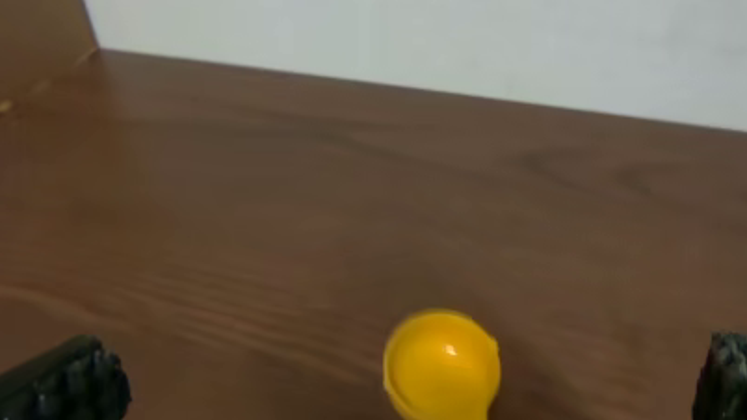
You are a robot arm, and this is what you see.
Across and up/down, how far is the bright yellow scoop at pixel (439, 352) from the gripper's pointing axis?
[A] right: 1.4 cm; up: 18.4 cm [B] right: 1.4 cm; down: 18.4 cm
B

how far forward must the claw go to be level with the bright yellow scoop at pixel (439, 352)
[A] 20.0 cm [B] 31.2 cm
A

